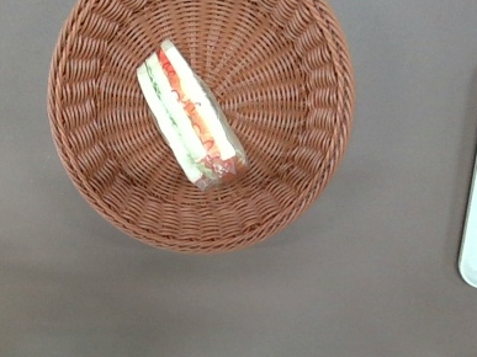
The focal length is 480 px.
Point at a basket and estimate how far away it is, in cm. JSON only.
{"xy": [253, 26], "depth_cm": 46.5}
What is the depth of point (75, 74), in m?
0.47
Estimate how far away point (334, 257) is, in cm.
56.1
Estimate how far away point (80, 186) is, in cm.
49.4
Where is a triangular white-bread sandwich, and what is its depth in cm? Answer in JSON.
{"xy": [208, 153], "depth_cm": 40.3}
